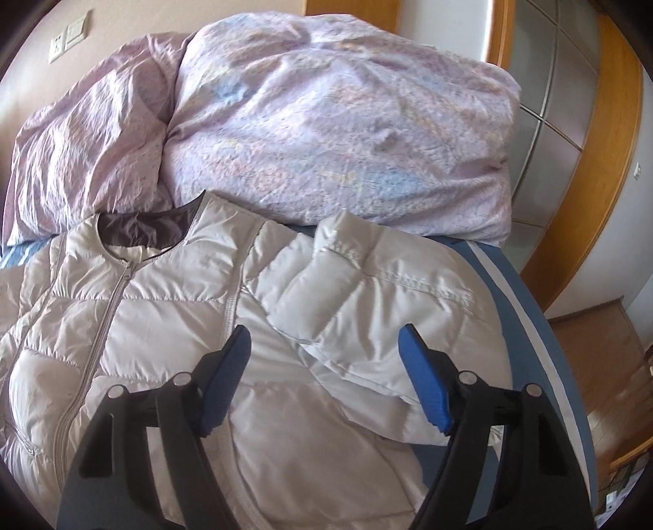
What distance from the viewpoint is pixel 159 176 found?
0.300m

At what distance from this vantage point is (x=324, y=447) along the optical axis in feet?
0.422

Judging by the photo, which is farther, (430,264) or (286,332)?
(430,264)

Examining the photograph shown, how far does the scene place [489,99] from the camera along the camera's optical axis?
268mm

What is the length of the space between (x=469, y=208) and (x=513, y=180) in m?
0.804

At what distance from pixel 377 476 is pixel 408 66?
0.427 m

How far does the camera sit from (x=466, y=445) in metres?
0.045

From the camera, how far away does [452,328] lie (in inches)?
6.65

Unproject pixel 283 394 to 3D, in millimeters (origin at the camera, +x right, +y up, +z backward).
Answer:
(-29, -90, -158)

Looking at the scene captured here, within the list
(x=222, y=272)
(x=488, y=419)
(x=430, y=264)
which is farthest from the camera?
(x=222, y=272)

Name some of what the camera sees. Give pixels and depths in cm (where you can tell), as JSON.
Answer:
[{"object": "wood-framed glazed door", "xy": [571, 135]}, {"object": "blue striped sheet", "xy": [518, 301], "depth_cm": 29.0}, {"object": "lilac duvet", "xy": [335, 135], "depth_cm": 26.4}]

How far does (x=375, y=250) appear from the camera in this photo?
0.722 feet

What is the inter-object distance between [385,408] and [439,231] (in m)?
0.282

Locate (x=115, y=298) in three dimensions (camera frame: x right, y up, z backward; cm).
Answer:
(-23.3, -3.6, -20.5)

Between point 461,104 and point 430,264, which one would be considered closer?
point 430,264

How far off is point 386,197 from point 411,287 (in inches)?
5.89

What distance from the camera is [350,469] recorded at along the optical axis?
11.9 cm

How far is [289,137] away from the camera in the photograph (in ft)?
0.882
